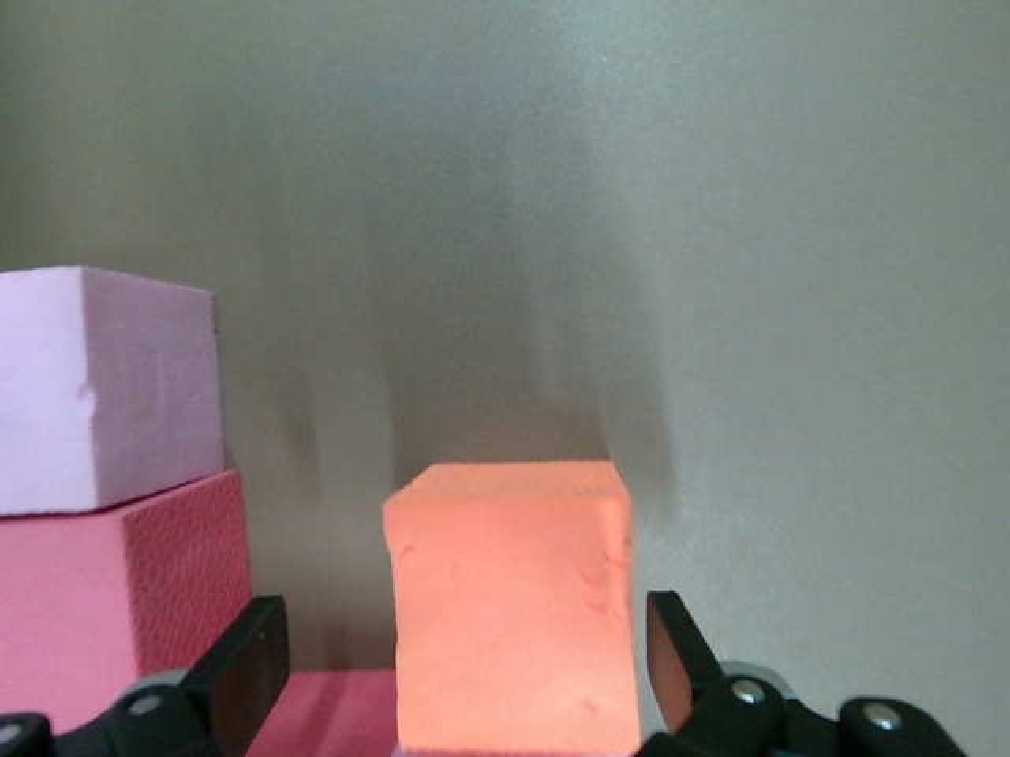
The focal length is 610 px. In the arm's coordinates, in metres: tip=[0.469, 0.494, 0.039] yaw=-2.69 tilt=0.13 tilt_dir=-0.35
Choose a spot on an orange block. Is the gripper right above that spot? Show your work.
Orange block: pixel (515, 606)
Where the gripper would land: (468, 603)
Error right in the picture ≈ 0.014 m
Error up in the picture ≈ 0.008 m
Picture right, in the arm's axes = (cos(yaw), sin(yaw)) = (cos(-2.69), sin(-2.69)) = (-0.900, -0.436)
Picture up, in the arm's axes = (-sin(yaw), cos(yaw)) = (0.436, -0.900)
Move = error right * picture right + error up * picture up = 0.014 * (-0.900, -0.436) + 0.008 * (0.436, -0.900) = (-0.009, -0.013) m
New position = tip + move = (0.469, 0.494) + (-0.009, -0.013) = (0.460, 0.481) m
Distance to move = sqrt((-0.009)^2 + (-0.013)^2) = 0.016 m
Lined up (within 0.02 m)? 0.016 < 0.02, so yes
